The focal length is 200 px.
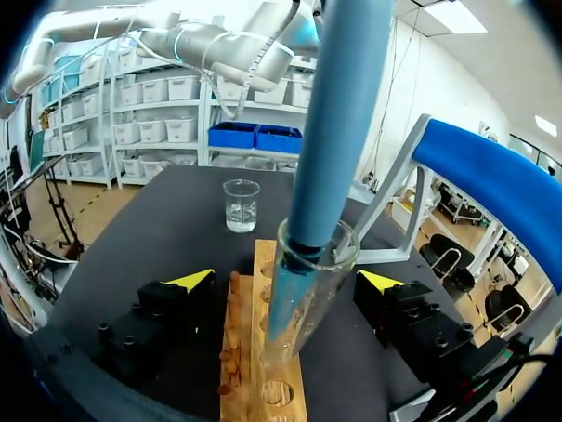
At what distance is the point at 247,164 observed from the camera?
2.005 meters

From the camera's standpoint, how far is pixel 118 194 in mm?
1669

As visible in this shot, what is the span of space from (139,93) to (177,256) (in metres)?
2.074

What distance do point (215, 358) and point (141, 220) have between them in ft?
1.032

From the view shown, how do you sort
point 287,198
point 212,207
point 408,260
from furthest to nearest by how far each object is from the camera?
point 287,198, point 212,207, point 408,260

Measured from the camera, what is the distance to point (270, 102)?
1.441 meters

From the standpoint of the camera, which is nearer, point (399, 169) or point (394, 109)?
point (399, 169)

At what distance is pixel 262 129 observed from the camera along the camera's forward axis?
1.976 metres

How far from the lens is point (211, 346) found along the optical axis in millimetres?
177

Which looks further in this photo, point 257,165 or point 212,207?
point 257,165

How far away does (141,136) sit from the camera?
1526 mm

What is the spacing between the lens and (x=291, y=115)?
6.650ft

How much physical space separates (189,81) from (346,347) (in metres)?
1.950

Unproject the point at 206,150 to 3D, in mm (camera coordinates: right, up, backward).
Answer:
(-698, 562, -1678)

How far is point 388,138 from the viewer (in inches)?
87.11

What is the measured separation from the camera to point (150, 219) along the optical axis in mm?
346

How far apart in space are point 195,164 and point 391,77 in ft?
8.414

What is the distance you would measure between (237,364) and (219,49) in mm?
416

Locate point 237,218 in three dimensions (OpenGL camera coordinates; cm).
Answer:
(-7.8, -1.4, -34.4)

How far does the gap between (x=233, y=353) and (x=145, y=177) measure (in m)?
2.282

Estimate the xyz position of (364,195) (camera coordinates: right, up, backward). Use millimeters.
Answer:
(230, 41, -505)

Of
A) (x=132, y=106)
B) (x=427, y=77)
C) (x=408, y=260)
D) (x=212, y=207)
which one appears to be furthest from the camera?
(x=427, y=77)

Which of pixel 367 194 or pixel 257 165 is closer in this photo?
pixel 367 194
